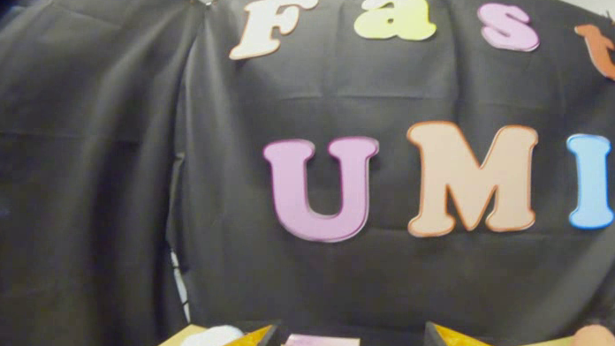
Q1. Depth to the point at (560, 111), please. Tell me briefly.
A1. From the viewpoint of this photo, the point at (560, 111) is 57.4 cm away.

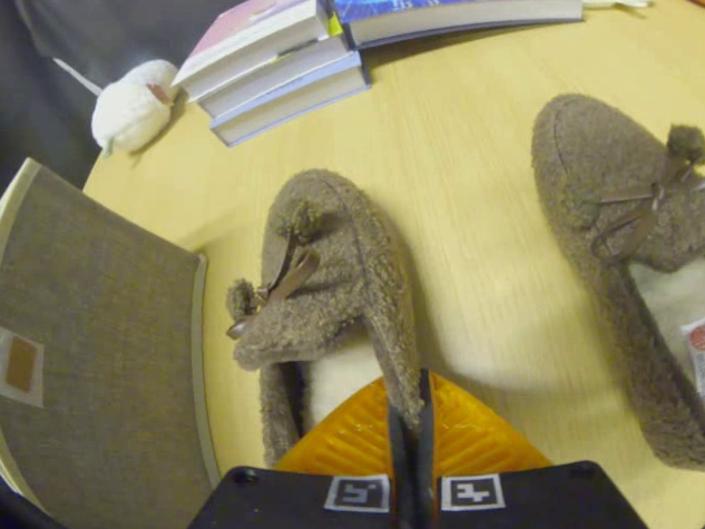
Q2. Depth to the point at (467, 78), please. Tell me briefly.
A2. From the viewpoint of this photo, the point at (467, 78) is 27.4 cm away.

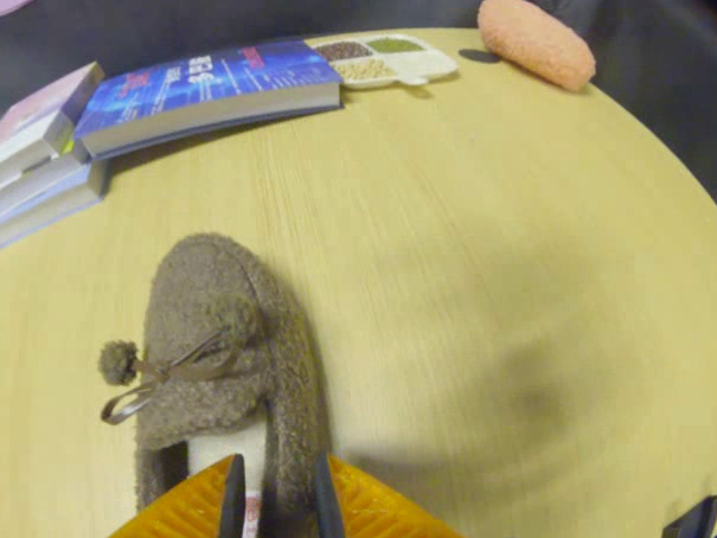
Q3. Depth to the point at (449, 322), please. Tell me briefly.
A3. From the viewpoint of this photo, the point at (449, 322) is 22.6 cm away.

